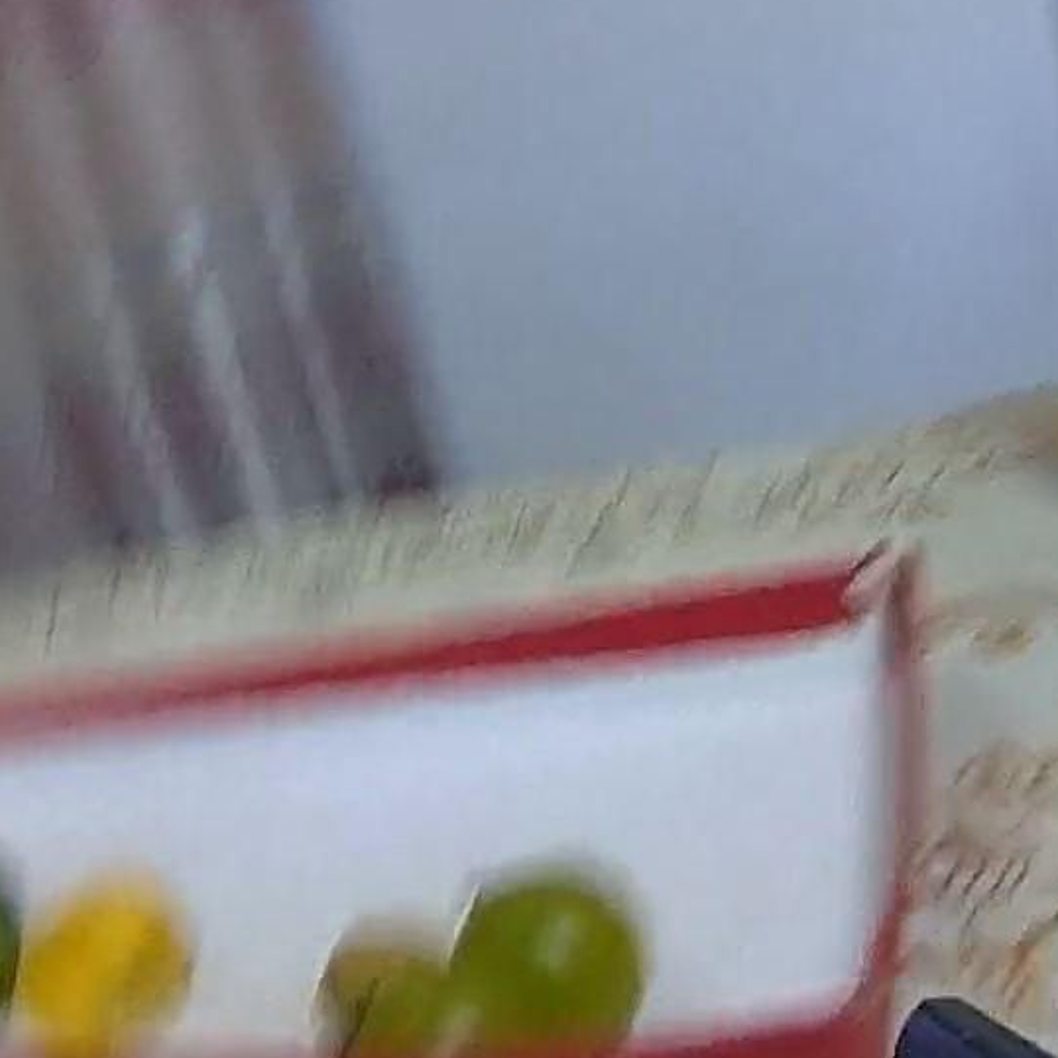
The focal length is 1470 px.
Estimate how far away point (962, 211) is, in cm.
104.8
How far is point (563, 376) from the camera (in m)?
1.370
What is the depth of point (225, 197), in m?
1.377
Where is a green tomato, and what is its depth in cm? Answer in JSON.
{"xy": [547, 944], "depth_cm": 25.8}
